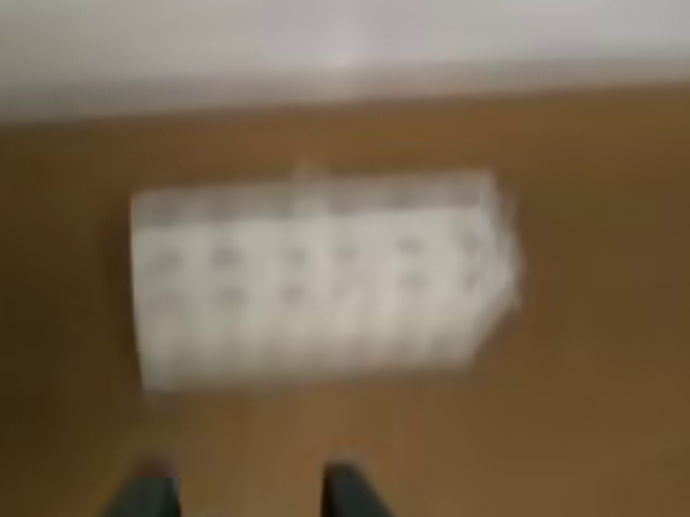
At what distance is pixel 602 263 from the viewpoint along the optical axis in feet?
1.713

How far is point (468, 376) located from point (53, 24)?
0.310 metres

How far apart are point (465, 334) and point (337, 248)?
121 mm

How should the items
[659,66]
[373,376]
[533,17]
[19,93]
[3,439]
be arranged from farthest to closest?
[659,66] > [533,17] > [19,93] > [373,376] > [3,439]

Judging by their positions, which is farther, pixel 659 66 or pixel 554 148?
pixel 659 66

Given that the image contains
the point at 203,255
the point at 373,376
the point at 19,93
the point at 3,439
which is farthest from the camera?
the point at 19,93

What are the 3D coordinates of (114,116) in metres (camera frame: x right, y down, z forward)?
(-0.144, -0.088, 0.511)

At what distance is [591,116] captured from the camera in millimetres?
570

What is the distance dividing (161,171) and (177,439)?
0.526ft

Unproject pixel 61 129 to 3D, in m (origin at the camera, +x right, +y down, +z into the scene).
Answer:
(-0.174, -0.079, 0.502)

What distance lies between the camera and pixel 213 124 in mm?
521

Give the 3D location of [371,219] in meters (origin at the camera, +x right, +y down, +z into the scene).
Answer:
(0.011, -0.019, 0.404)

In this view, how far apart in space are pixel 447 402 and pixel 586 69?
26.1cm

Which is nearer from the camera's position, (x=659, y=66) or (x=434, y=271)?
(x=434, y=271)

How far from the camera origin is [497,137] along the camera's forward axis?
551 millimetres

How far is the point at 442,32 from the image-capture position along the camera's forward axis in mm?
546

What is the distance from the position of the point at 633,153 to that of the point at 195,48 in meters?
0.286

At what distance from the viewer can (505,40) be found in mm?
567

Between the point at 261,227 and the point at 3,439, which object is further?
the point at 3,439

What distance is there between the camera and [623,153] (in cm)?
56.1

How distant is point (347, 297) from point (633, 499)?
0.579 ft

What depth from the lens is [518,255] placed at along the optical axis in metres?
0.514

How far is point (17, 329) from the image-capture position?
444 millimetres
